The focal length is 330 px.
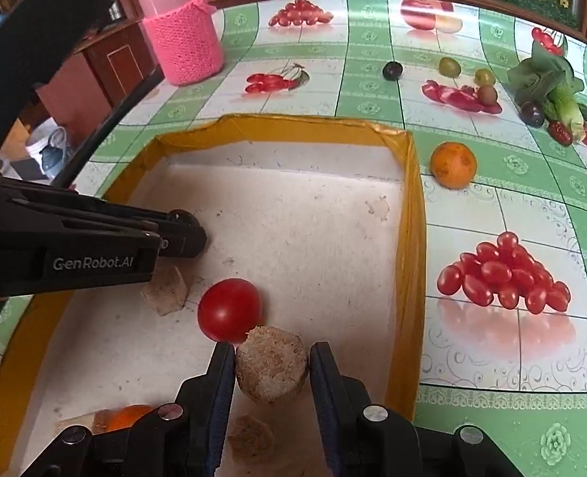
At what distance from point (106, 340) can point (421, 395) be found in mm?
173

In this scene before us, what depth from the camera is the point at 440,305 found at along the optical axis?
0.155 meters

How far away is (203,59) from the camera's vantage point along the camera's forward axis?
327 mm

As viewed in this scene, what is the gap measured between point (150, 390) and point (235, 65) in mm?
374

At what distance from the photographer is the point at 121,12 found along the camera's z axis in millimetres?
995

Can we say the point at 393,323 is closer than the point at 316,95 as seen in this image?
Yes

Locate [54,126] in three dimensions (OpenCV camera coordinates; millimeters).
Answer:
(-1222, -625, 1280)

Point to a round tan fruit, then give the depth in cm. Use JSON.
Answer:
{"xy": [271, 363], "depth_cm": 10.7}

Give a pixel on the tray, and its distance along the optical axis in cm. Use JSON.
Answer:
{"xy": [413, 232], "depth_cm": 13.8}

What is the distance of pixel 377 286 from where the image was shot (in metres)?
0.164

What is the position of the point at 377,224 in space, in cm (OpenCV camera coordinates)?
(5.0, -0.9, 18.8)

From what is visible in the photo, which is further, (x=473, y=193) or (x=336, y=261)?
(x=473, y=193)

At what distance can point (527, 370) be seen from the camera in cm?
12.6

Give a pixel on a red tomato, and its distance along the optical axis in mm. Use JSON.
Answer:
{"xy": [230, 308], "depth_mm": 140}

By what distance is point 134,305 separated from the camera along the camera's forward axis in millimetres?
172

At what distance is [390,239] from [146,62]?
1390 mm

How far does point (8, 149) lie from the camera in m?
1.458

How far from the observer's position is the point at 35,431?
121 millimetres

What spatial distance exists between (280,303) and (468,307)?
3.99 inches

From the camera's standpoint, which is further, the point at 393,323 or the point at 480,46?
the point at 480,46
